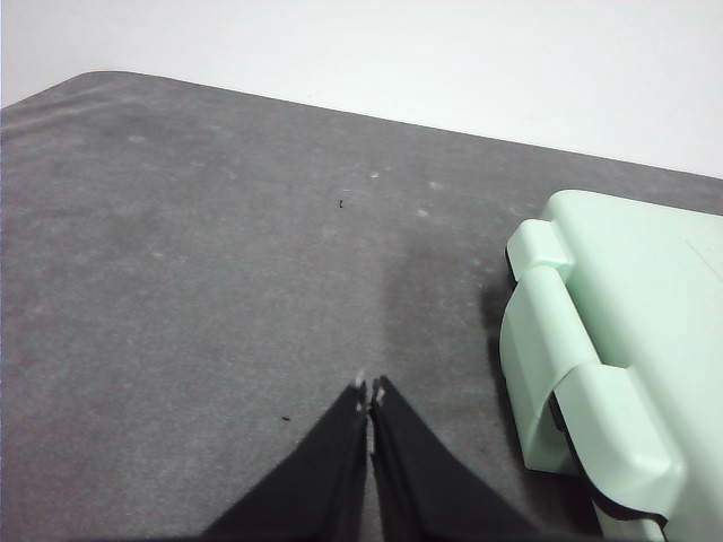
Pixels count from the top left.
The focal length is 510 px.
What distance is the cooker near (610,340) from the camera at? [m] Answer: 0.223 m, roughly.
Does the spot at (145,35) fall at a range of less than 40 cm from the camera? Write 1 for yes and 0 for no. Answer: 0
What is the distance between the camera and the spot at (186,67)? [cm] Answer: About 67.4 cm from the camera.
